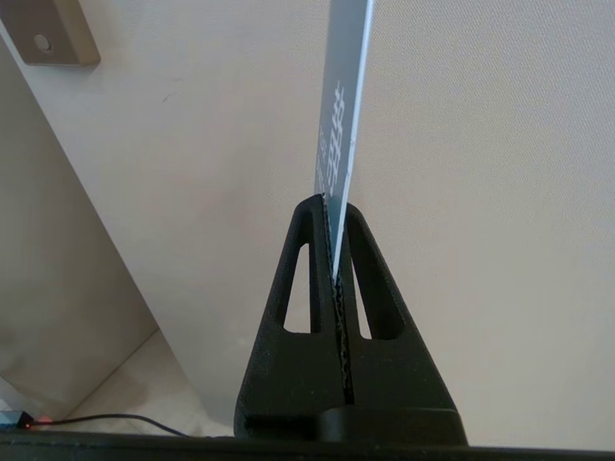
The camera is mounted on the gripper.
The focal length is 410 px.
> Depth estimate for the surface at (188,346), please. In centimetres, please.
~72.5 cm
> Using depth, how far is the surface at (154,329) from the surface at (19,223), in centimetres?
~49.1 cm
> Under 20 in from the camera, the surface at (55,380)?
No
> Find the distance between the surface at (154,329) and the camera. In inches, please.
~44.9 in
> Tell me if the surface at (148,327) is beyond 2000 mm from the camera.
No
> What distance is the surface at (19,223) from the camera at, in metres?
~0.767 m
